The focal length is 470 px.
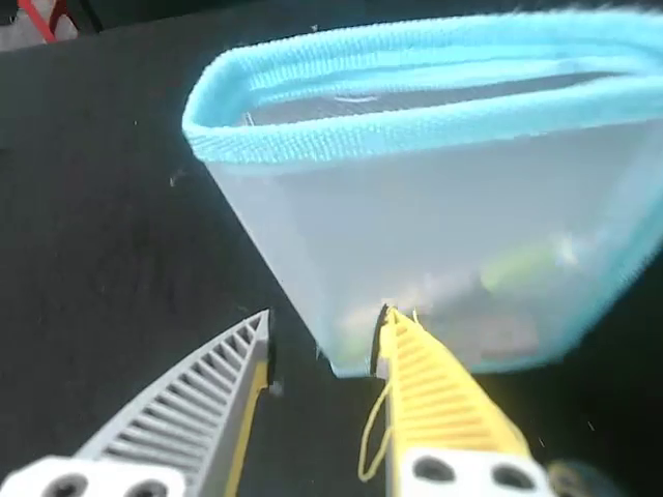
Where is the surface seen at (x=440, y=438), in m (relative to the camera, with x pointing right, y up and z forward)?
(0.022, -0.035, 0.085)

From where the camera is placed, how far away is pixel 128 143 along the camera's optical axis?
41.6 cm

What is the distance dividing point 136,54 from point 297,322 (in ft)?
1.09

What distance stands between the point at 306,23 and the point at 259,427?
354 mm

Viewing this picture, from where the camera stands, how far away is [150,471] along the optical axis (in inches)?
2.93

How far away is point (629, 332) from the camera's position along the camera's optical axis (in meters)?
0.27

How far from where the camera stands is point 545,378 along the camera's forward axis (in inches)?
10.59

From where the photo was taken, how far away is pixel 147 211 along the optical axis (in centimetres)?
37.8

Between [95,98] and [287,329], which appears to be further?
[95,98]

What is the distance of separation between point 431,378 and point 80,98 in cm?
47.0

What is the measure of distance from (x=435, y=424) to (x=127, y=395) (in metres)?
0.28

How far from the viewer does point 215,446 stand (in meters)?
0.09

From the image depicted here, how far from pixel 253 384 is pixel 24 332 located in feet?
1.02

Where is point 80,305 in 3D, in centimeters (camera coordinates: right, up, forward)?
(-17.7, -4.7, 34.9)

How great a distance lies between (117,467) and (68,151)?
41.9 cm

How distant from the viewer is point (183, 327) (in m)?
0.33

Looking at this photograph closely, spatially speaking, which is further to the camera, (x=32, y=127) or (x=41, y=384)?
(x=32, y=127)

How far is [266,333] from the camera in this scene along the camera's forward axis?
123 millimetres

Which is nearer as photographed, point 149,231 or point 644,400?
point 644,400

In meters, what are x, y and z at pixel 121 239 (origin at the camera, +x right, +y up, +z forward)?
(-0.155, 0.002, 0.370)

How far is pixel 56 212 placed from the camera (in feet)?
1.30
